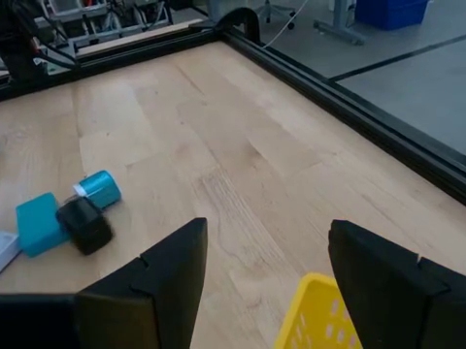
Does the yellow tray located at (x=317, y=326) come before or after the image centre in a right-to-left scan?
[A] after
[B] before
B
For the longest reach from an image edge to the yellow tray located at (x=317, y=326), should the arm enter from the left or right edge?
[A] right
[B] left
B
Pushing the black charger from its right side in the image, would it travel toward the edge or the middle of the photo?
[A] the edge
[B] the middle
A
